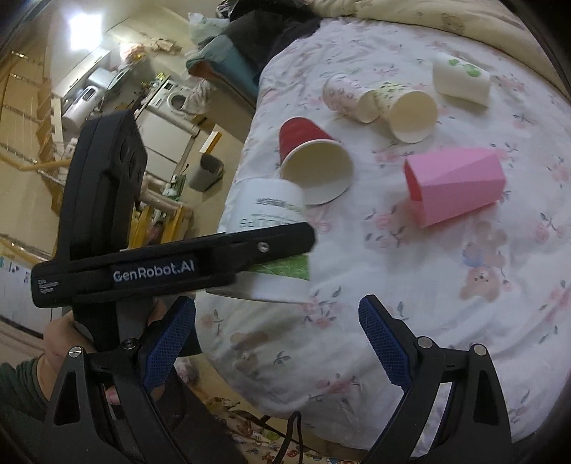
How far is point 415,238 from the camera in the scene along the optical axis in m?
0.19

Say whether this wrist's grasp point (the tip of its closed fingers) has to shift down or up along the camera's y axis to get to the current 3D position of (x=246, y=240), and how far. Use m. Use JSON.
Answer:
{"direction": "up", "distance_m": 0.035}

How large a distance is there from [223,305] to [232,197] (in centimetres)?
17.9

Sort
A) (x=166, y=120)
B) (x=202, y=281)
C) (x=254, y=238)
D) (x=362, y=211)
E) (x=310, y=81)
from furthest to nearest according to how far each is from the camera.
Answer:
(x=166, y=120), (x=310, y=81), (x=362, y=211), (x=254, y=238), (x=202, y=281)

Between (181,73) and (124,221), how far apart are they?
10.367ft

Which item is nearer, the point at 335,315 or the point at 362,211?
the point at 335,315

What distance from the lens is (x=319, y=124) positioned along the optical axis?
0.33m

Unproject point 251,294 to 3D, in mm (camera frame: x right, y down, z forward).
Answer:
(-14, 31, 117)

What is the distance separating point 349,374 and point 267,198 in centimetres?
16.8

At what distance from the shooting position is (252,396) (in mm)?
228

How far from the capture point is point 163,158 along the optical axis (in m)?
2.21

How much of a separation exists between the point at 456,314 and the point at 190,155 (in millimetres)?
2729

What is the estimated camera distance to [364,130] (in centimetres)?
26.8

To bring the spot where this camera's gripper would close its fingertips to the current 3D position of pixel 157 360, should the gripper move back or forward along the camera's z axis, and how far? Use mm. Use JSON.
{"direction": "back", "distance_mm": 62}

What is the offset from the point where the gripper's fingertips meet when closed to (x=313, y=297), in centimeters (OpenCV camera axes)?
(3.9, 2.8, 9.9)

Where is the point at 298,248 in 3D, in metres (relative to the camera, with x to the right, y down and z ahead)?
(0.013, 0.006, 0.125)

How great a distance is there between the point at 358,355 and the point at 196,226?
1538 millimetres

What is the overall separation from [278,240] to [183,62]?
11.023ft

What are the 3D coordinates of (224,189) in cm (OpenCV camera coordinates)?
(-35.2, -32.4, 143.4)

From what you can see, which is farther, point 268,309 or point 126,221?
point 268,309

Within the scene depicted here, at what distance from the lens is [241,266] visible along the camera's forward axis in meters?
0.10

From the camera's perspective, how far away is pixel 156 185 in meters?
2.12

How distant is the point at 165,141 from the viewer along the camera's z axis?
2.20m

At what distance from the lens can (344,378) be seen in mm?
164

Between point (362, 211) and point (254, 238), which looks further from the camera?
point (362, 211)

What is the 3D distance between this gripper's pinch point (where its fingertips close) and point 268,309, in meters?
0.13

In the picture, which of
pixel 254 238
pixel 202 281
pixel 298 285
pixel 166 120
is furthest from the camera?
pixel 166 120
